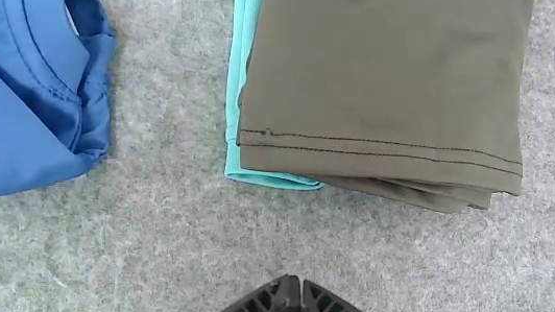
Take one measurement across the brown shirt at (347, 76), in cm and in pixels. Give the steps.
True size ≈ 16.0 cm
Edge pixels: (229, 68), (519, 90)
Size in the image = √((519 − 229)² + (90 − 68)²) = 291 px
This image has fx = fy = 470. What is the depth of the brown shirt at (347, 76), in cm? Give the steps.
Distance from the camera = focal length × true size ÷ size in the image = 470 × 16.0 ÷ 291 = 25.8 cm
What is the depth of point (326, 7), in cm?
23.7
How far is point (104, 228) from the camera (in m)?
0.241
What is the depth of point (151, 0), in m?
0.256
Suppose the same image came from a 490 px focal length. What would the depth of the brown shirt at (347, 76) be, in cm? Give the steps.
Distance from the camera = focal length × true size ÷ size in the image = 490 × 16.0 ÷ 291 = 26.9 cm
